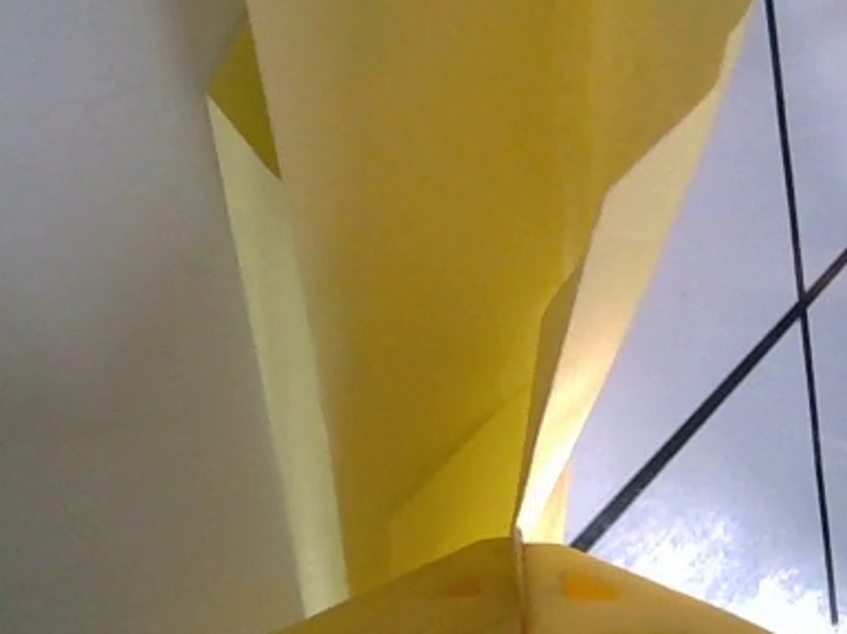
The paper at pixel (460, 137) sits fifty-one millimetres from the gripper's fingertips.
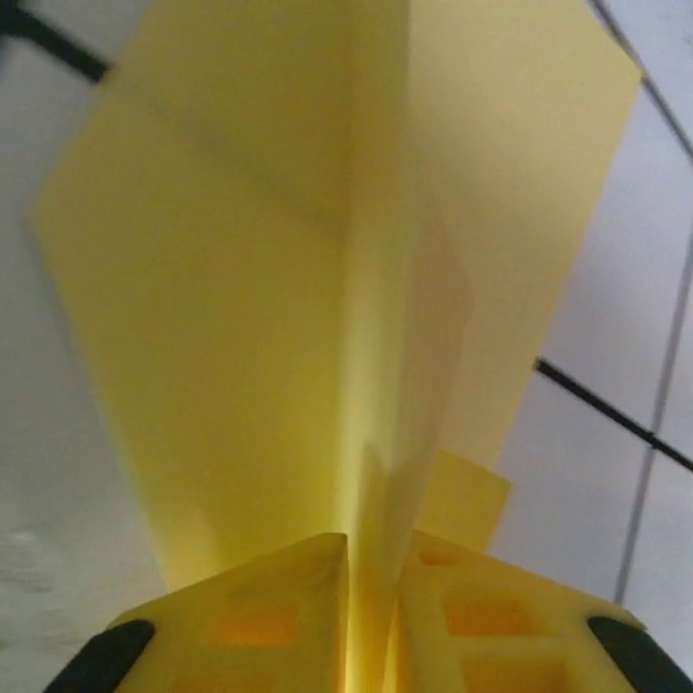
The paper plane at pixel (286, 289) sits forty-seven millimetres from the gripper's fingertips.
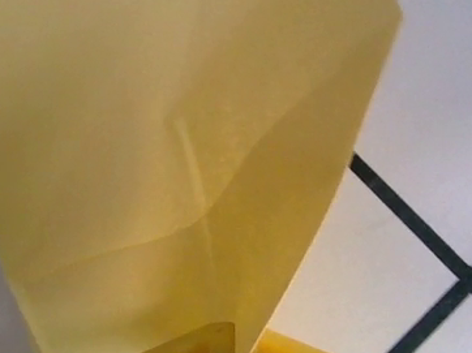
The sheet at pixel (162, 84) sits sixty-three millimetres from the gripper's fingertips.
